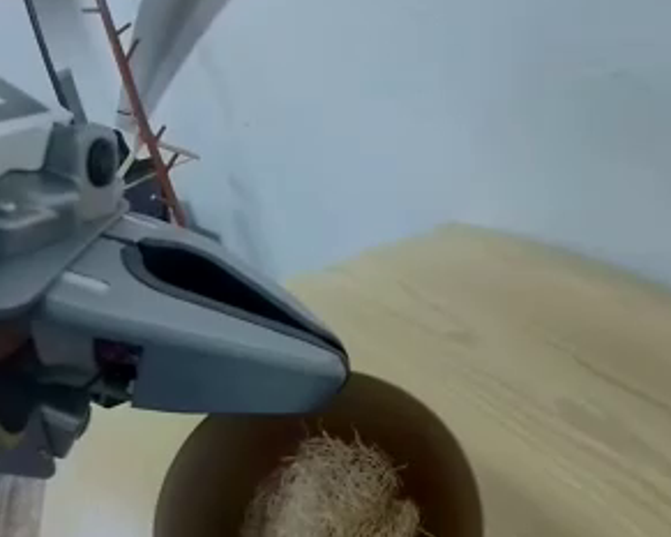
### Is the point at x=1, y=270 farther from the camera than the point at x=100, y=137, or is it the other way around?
The point at x=100, y=137 is further.

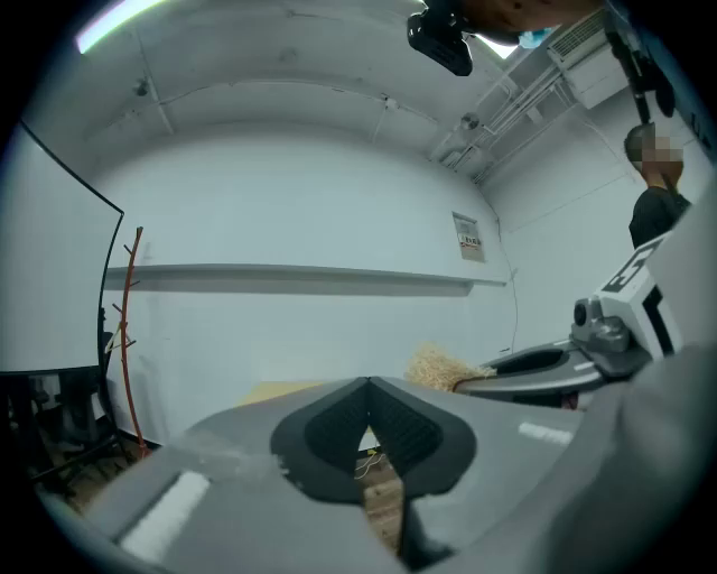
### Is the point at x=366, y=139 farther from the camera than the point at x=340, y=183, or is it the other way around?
The point at x=366, y=139 is further.

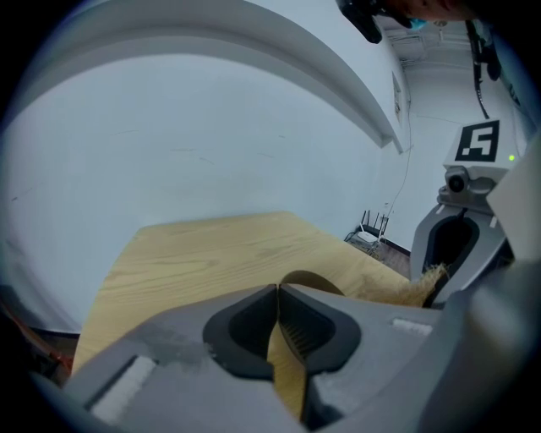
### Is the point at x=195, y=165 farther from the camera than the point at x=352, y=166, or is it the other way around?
The point at x=352, y=166 is further.

